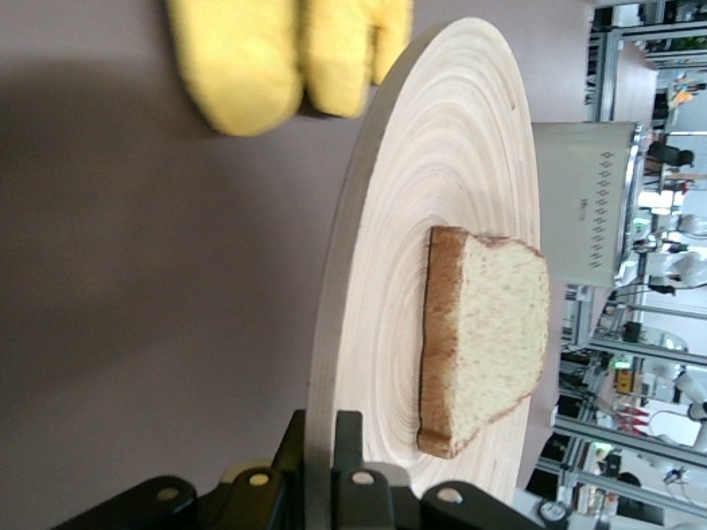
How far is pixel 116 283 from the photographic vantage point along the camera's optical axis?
259mm

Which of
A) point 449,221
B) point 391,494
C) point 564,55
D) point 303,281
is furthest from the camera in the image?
point 564,55

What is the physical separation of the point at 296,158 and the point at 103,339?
17.9 centimetres

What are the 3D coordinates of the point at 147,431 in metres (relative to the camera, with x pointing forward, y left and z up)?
(0.286, 0.113, -0.091)

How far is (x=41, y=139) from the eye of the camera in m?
0.221

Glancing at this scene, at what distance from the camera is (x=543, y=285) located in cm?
34.8

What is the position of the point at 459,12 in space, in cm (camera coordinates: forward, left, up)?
(58.7, -12.1, 28.6)

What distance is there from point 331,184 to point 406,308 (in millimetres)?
194

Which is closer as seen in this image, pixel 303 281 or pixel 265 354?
pixel 265 354

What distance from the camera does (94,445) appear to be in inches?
10.23

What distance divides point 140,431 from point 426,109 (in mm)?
223

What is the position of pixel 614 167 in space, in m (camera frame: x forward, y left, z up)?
(0.710, -0.358, 0.134)

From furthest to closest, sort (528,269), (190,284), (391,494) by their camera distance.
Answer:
(528,269) > (190,284) > (391,494)

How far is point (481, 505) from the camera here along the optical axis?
0.351 feet

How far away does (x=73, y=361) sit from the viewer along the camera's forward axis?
0.803 ft

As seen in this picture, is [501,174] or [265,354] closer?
[501,174]

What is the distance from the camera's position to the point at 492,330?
288 millimetres

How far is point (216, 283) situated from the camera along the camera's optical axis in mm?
317

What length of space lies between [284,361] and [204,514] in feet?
0.907

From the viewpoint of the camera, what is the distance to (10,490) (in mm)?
227

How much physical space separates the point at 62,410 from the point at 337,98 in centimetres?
25.2

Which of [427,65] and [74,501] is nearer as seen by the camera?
[427,65]

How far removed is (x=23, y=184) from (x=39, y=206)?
0.036 feet
